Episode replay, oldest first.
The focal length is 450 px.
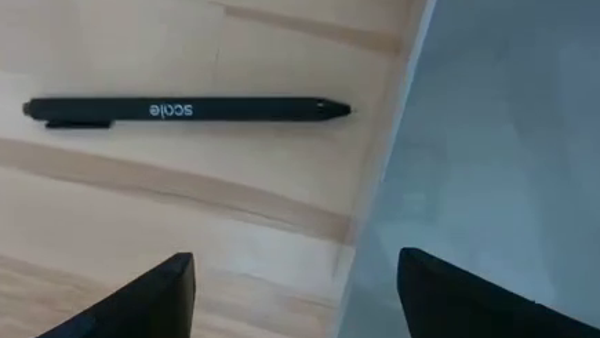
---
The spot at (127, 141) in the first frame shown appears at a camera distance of 20 centimeters.
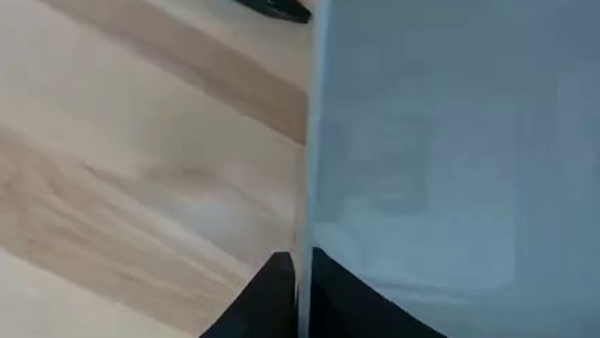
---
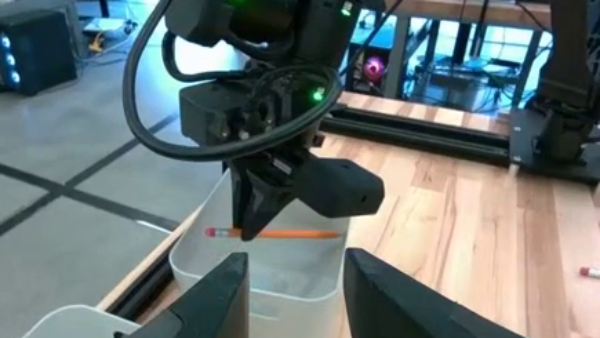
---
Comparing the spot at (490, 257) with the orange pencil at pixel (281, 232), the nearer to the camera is the orange pencil at pixel (281, 232).
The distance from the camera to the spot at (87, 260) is 161 centimeters.
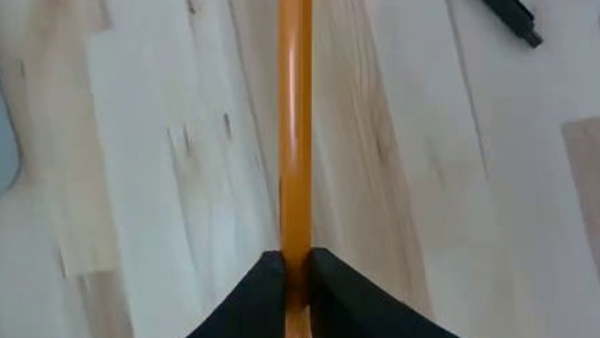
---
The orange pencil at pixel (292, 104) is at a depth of 10 centimeters.
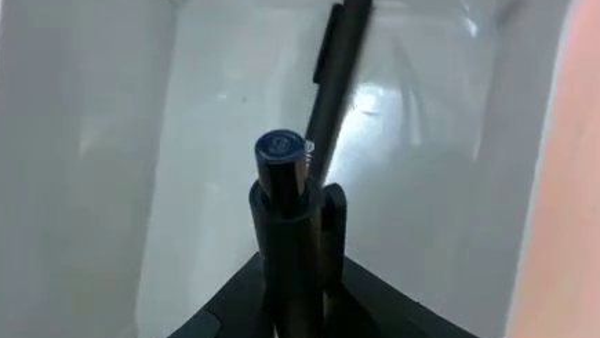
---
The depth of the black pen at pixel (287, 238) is 7 centimeters.
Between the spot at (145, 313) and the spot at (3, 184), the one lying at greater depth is the spot at (145, 313).
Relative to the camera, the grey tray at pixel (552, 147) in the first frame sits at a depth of 19 centimeters.
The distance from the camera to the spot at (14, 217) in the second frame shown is 16 centimeters.
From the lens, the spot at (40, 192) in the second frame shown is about 16 centimeters away.
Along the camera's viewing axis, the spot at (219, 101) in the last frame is 18 centimeters out.
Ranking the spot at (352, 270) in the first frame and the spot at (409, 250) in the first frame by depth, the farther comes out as the spot at (352, 270) in the first frame.
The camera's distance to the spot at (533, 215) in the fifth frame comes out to 16 centimeters.
